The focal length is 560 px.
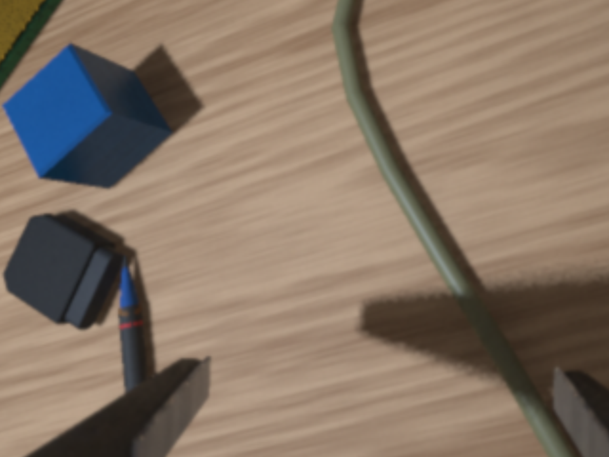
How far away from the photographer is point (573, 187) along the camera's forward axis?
0.506 ft

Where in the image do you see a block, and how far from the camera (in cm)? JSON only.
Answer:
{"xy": [86, 119], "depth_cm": 18.7}

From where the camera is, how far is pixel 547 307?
0.157 m

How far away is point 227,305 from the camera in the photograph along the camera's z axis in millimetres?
200

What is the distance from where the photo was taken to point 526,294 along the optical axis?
0.522 feet

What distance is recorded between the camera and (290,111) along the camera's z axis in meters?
0.194

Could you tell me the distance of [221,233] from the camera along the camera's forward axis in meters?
0.202

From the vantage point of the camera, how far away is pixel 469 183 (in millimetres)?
167

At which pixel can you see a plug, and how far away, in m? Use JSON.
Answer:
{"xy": [61, 269], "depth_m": 0.214}
